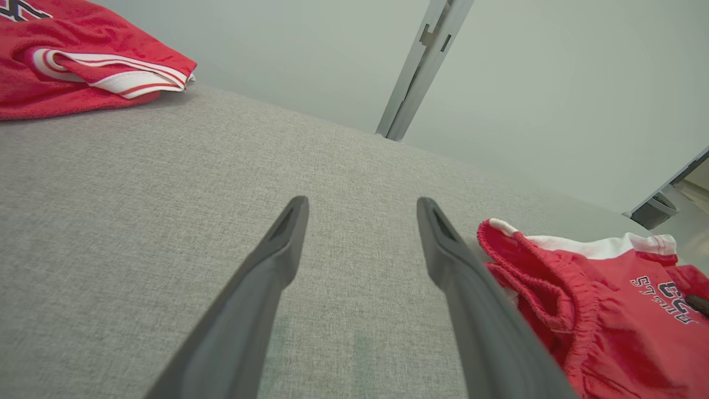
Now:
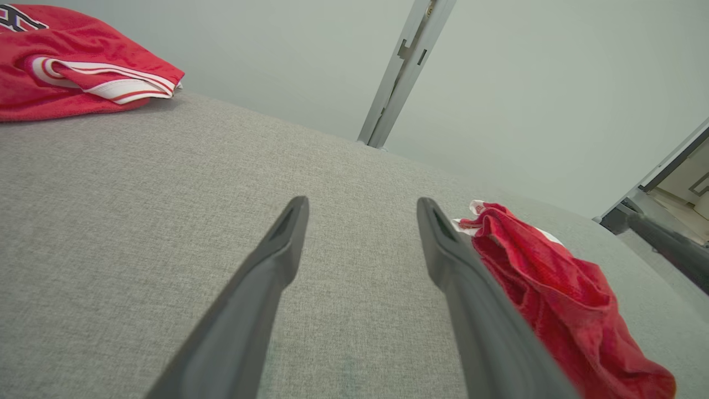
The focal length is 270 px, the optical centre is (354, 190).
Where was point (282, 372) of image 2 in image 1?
out of view
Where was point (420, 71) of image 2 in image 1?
[443, 59]
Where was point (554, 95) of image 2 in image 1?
[588, 83]
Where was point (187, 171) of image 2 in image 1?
[201, 172]
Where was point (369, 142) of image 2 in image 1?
[388, 133]
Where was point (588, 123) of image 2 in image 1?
[623, 113]
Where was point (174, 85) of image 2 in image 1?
[186, 77]
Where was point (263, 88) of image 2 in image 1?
[278, 79]
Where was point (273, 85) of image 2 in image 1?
[289, 76]
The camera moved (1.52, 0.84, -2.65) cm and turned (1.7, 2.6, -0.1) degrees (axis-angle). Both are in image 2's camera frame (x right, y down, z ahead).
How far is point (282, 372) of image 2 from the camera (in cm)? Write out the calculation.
Same point in image 1: out of view, so can't triangulate
Depth ≈ 14.9 cm
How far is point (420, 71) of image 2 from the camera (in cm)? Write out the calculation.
Same point in image 1: (443, 59)
Lens distortion: small
Without the rotation = (443, 59) rotated by (-1.7, -2.6, 0.1) degrees = (429, 71)
Disparity in x = 429 - 420 = 9 px, too small to triangulate
Depth ≈ 63.6 cm
